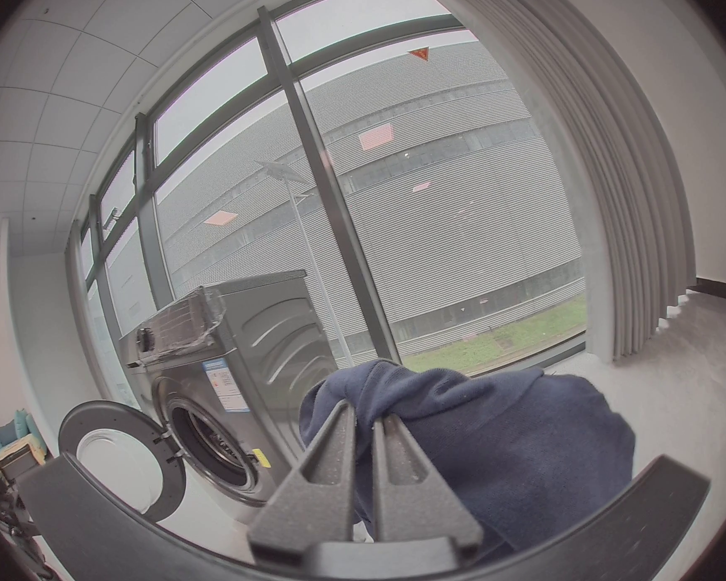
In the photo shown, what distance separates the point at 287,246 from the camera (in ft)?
3.53

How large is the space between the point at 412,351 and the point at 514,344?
55.2cm

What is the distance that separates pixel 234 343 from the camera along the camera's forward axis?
1.133ft

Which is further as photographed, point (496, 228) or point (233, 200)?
point (233, 200)

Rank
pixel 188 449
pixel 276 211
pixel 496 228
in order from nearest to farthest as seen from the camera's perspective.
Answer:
1. pixel 188 449
2. pixel 496 228
3. pixel 276 211

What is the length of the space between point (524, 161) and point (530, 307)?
0.72m

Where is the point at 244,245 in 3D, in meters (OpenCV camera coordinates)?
(-0.685, -0.259, 1.143)

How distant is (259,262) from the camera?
3.723 feet

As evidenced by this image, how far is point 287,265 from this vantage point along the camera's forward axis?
1.10 metres

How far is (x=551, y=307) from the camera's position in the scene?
91.6 cm

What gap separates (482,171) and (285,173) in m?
0.98

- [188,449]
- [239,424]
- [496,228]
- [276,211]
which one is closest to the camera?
[239,424]

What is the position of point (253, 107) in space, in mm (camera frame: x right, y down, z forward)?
(-684, -1145, 1004)

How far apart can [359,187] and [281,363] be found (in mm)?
862

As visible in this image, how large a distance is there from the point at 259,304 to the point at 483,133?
1172 mm

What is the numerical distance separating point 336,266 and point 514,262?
0.86m

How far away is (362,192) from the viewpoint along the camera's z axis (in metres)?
0.99

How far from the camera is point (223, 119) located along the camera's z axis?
103.1 cm

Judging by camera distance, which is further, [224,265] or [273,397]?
[224,265]

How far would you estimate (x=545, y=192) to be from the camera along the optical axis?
31.56 inches

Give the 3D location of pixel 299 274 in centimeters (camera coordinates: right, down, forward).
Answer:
(-19.9, -5.1, 66.0)

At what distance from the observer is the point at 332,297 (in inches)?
41.44

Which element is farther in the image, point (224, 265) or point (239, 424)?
point (224, 265)
